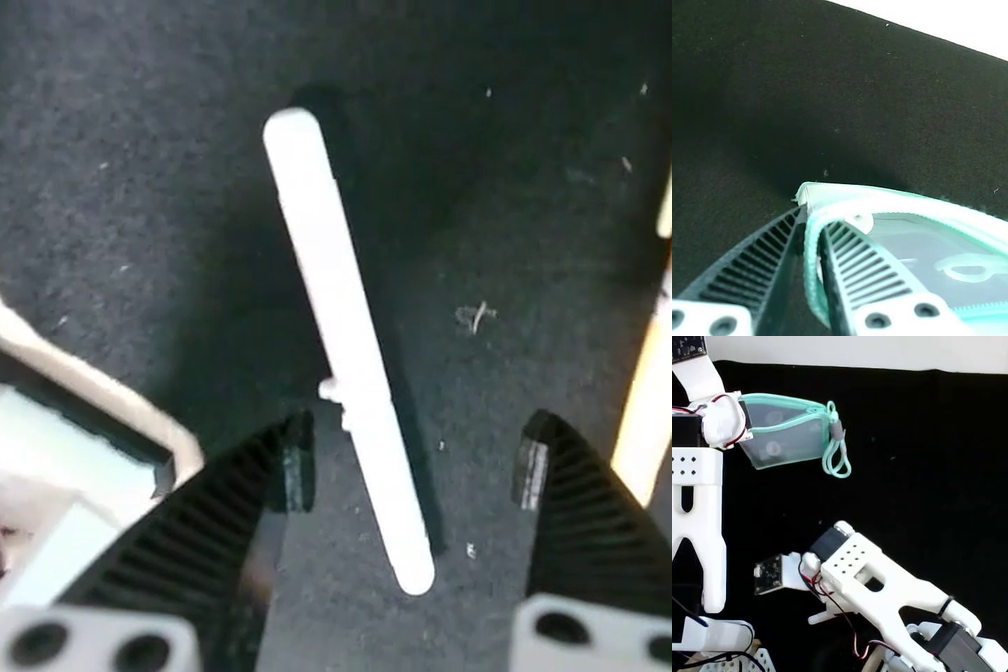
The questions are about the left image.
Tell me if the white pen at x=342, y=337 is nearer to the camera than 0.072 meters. nope
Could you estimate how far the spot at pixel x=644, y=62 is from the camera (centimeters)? about 12.9 centimeters
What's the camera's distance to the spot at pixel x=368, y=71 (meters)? about 0.134 meters
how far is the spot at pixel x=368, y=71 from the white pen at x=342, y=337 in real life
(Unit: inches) about 2.5 inches
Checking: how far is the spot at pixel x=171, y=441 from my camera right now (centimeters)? about 19.3 centimeters
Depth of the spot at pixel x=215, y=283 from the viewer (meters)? about 0.164 meters
